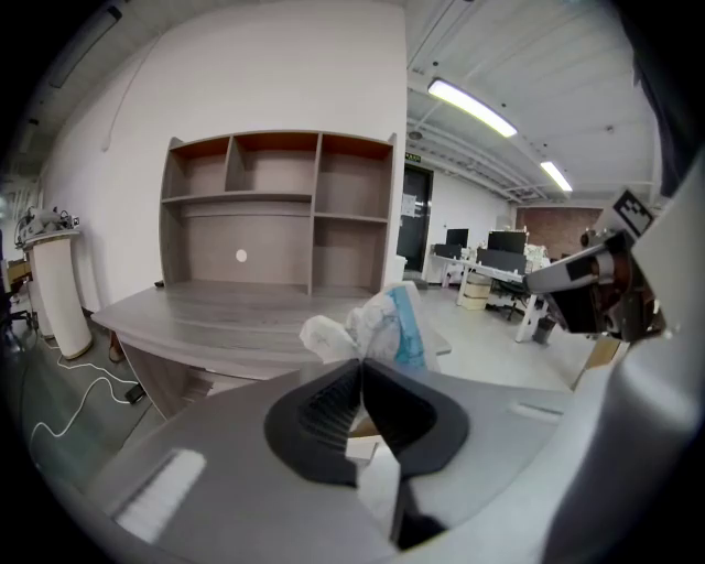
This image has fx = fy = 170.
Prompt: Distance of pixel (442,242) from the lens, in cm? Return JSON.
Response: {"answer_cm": 361.2}

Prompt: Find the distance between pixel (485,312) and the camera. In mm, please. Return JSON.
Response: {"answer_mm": 2395}

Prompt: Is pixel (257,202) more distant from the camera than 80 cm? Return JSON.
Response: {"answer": false}

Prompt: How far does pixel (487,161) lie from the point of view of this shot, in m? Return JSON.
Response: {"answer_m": 2.210}

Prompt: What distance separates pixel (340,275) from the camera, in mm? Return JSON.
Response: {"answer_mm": 678}

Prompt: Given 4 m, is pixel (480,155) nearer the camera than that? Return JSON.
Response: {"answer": true}

